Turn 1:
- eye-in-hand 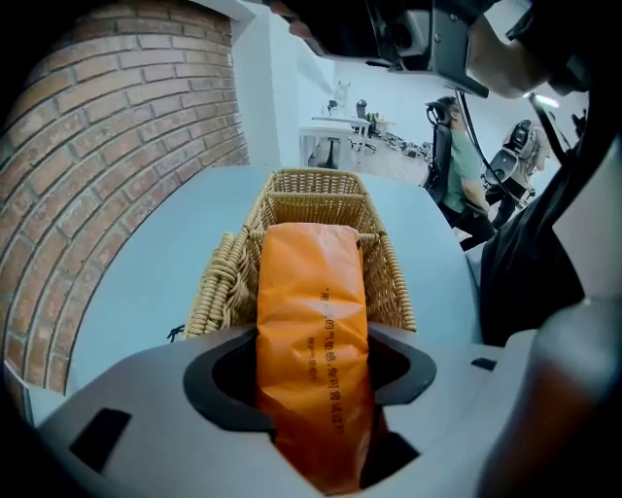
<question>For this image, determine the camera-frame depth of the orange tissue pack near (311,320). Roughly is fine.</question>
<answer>About 8 centimetres from the camera.</answer>
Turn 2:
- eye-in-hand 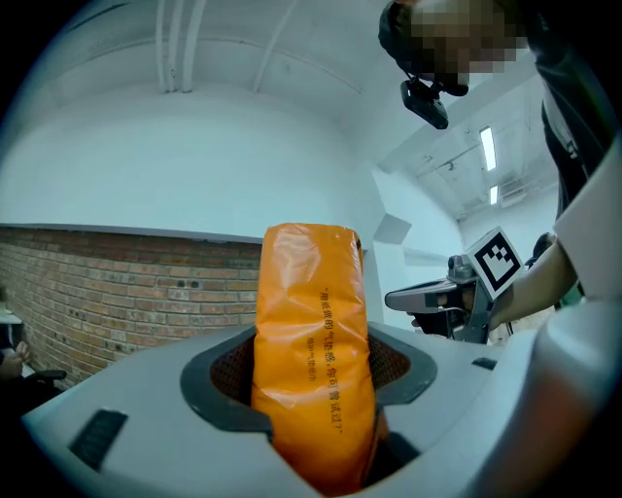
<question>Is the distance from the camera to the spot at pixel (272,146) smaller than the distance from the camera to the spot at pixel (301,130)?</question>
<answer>yes</answer>
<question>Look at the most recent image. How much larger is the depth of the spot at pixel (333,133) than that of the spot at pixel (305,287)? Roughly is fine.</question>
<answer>123 centimetres farther.</answer>
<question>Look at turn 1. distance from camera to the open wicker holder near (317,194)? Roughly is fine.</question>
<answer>The open wicker holder near (317,194) sits about 16 centimetres away.</answer>
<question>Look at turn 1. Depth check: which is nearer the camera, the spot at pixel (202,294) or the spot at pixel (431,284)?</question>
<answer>It's the spot at pixel (202,294).</answer>
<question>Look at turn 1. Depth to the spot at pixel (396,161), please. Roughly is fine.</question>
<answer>Roughly 224 centimetres.</answer>
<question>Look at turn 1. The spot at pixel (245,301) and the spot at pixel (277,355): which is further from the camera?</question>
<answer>The spot at pixel (245,301) is the more distant one.</answer>
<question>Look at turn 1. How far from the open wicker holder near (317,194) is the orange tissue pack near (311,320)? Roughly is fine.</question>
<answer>~13 centimetres</answer>
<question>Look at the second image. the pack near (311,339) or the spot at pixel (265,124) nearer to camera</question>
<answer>Going with the pack near (311,339).</answer>
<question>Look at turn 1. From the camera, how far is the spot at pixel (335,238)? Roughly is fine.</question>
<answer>About 10 centimetres.</answer>
